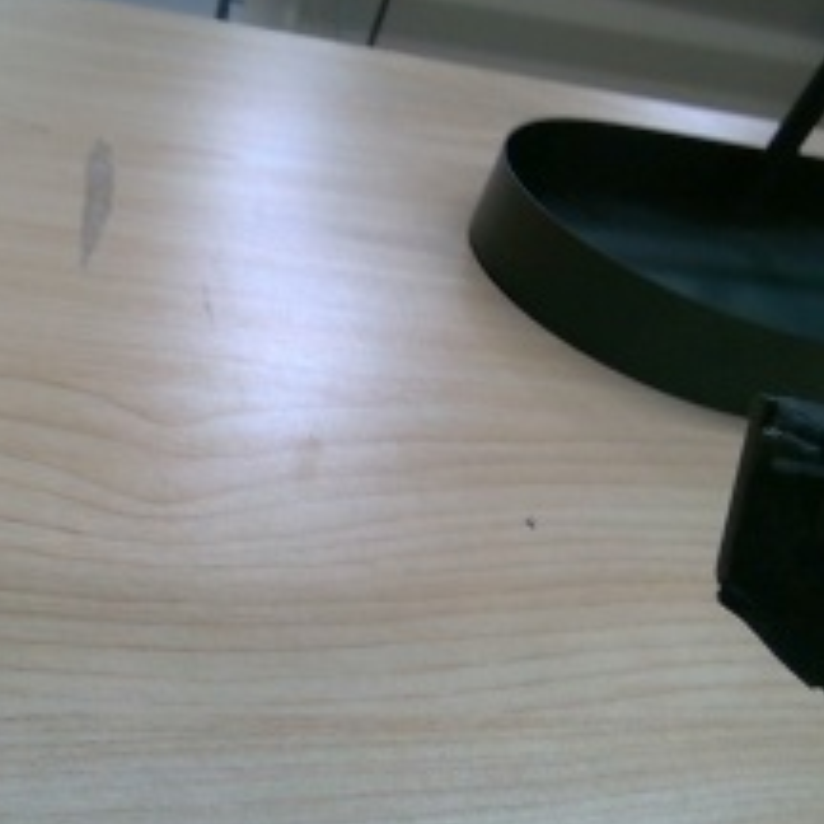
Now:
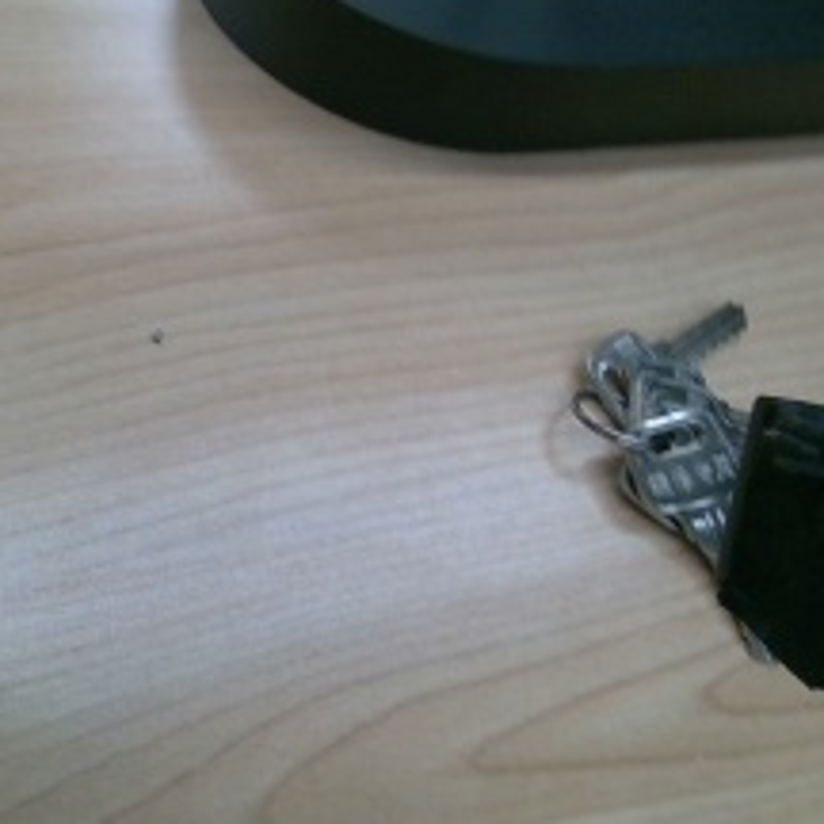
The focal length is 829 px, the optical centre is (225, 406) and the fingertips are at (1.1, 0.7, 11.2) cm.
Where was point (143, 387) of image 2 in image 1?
[529, 560]
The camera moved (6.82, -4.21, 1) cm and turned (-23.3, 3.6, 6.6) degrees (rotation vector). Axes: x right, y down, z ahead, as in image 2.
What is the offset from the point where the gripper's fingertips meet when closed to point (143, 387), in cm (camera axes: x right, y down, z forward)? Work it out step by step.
Match in image 1: (529, 560)
Lens distortion: small
With the camera's turn undone = (529, 560) rotated by (23.3, -3.6, -6.6) degrees = (471, 186)
Parallax in x = 471 - 143 = 328 px
Pixels from centre = 471 - 225 = 246 px
Depth = (focal length * move right - pixels from centre * move ahead) / parallax = (829 * 6.82 - 246 * 1) / 328 = (5653.78 - 246) / 328 = 5407.78 / 328 = 16.5 cm
Right of the camera = (x - centre x) * depth / focal length = (143 - 225) * 16.5 / 829 = -1.6 cm
Down from the camera = (y - centre y) * depth / focal length = (387 - 406) * 16.5 / 829 = -0.4 cm
Offset = (right, down, depth) - fingertips = (-1.6, -0.4, 16.5) - (1.1, 0.7, 11.2) = (-2.7, -1.1, 5.3) cm
Between the fingers? no
